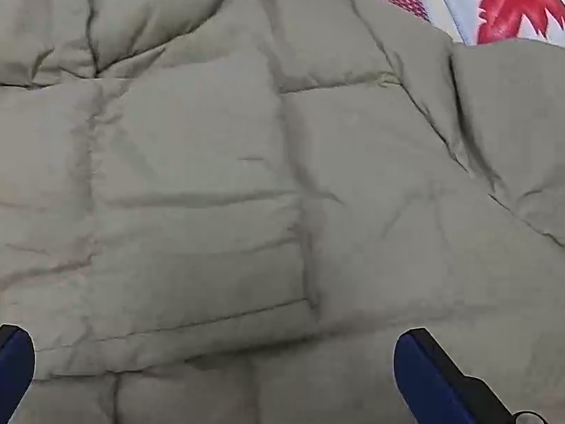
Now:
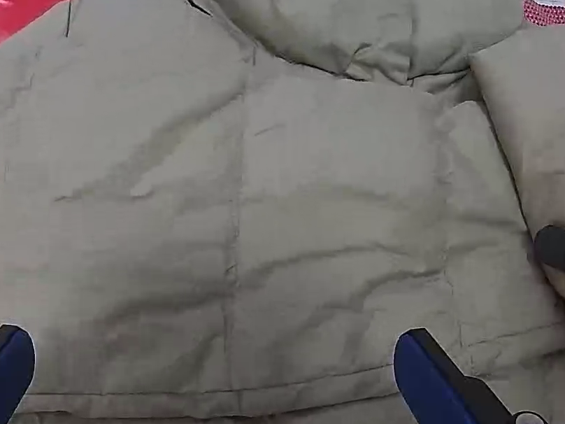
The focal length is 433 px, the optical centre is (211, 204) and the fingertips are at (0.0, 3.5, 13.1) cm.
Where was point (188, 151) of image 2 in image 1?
out of view
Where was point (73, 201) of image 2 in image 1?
out of view
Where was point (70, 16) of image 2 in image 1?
out of view
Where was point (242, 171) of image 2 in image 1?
out of view
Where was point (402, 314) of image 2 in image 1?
[38, 307]
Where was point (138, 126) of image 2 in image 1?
out of view
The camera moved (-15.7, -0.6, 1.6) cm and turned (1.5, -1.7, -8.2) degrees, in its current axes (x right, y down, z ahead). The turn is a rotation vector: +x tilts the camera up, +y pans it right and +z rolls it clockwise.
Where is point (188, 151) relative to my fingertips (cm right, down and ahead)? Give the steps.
In image 1: out of view, so can't triangulate
Depth ≈ 17.9 cm
Right of the camera = (x - centre x) × depth / focal length = (188 - 211) × 17.9 / 433 = -1.0 cm
Down from the camera = (y - centre y) × depth / focal length = (151 - 204) × 17.9 / 433 = -2.2 cm
Offset = (right, down, depth) - fingertips = (-1.0, -2.2, 17.9) - (0.0, 3.5, 13.1) = (-1.0, -5.7, 4.8) cm
Would the fingertips close on that exact spot? no
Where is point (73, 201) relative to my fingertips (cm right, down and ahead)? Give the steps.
In image 1: out of view, so can't triangulate
Depth ≈ 16.5 cm
Right of the camera = (x - centre x) × depth / focal length = (73 - 211) × 16.5 / 433 = -5.3 cm
Down from the camera = (y - centre y) × depth / focal length = (201 - 204) × 16.5 / 433 = -0.1 cm
Offset = (right, down, depth) - fingertips = (-5.3, -0.1, 16.5) - (0.0, 3.5, 13.1) = (-5.3, -3.6, 3.4) cm
Would the fingertips close on that exact spot? no
